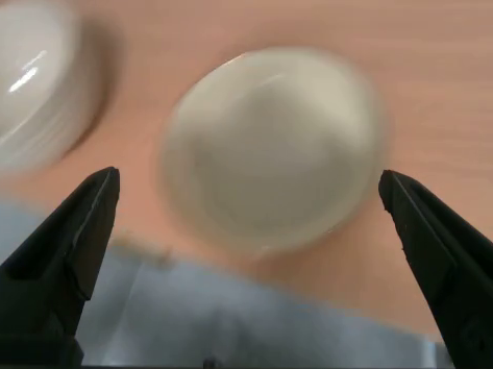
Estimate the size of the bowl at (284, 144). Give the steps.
Actual size ~ 14.1 cm
Endpoints: (169, 203), (376, 99)
Apparent size = sqrt((376 - 169)**2 + (203 - 99)**2) = 232 px
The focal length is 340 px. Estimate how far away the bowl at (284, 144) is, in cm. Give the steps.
Depth = focal length * actual size / apparent size = 340 * 14.1 / 232 = 20.7 cm
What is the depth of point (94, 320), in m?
0.94
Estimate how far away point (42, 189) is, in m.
0.24
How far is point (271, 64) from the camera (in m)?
0.22
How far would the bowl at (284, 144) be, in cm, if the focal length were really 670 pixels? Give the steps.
Depth = focal length * actual size / apparent size = 670 * 14.1 / 232 = 40.7 cm
